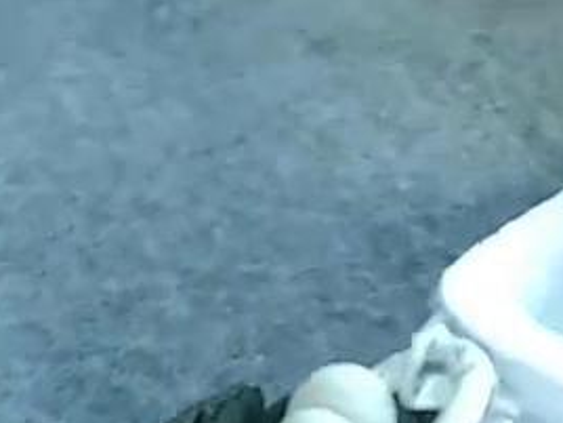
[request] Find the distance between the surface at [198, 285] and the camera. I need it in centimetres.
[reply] 25.2cm
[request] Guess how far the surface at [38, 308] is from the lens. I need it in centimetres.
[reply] 24.3cm
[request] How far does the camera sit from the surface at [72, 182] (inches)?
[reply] 10.5in
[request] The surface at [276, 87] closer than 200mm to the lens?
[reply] No
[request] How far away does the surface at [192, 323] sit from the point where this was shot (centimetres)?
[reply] 24.6cm
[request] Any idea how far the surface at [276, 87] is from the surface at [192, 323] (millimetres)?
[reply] 88mm
